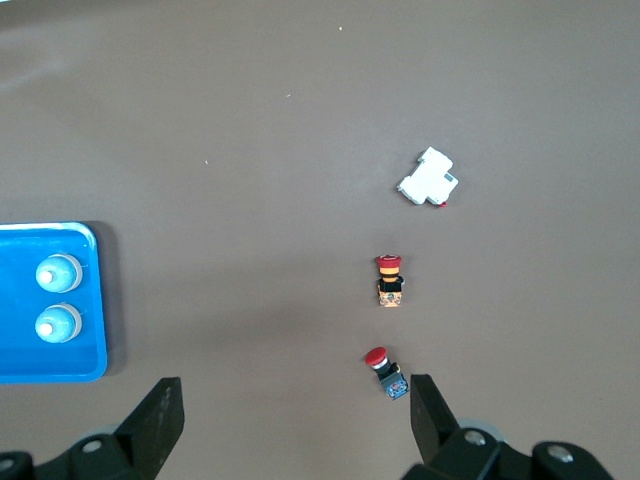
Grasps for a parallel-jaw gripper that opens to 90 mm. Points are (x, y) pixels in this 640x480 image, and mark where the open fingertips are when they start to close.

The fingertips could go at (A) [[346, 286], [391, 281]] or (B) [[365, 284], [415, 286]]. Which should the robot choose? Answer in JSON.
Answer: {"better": "B", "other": "finger_hits_object"}

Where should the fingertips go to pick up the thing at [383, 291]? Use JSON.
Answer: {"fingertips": [[372, 280], [408, 279]]}

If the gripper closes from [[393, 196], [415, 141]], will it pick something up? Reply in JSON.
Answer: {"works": false, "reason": "slips"}

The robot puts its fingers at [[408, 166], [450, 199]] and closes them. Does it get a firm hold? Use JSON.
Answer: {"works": true}

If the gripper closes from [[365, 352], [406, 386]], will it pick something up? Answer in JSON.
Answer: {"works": true}

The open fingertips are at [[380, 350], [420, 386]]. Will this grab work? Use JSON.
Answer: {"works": false, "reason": "finger_hits_object"}

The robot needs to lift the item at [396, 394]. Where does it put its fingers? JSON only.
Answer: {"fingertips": [[372, 378], [401, 360]]}

